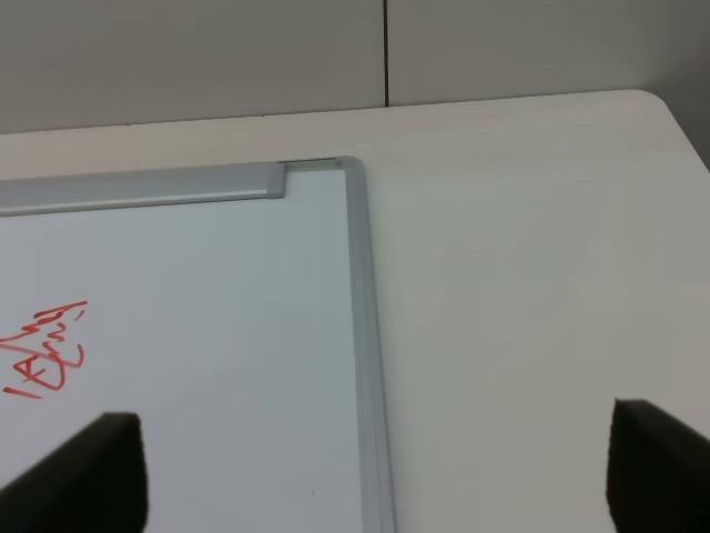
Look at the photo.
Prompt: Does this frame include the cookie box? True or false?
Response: false

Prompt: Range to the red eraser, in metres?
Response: no red eraser in this image

